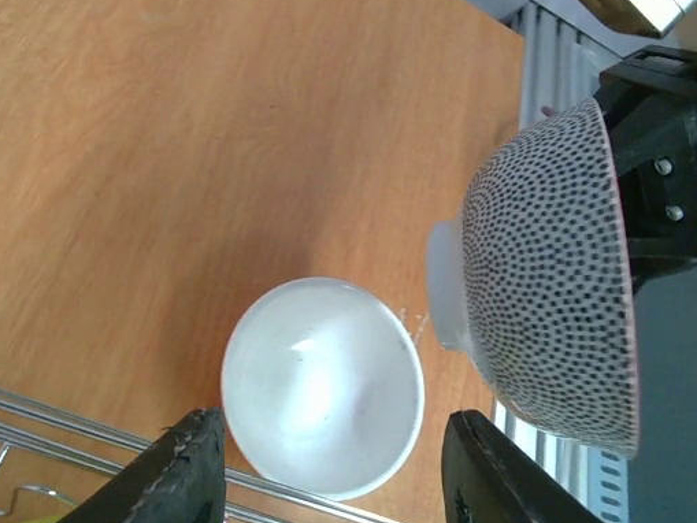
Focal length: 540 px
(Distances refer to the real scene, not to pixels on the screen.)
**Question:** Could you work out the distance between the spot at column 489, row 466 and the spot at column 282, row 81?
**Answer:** About 38.3 cm.

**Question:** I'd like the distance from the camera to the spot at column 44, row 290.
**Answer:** About 29.0 cm.

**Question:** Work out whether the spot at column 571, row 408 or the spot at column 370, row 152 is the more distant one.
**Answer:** The spot at column 370, row 152.

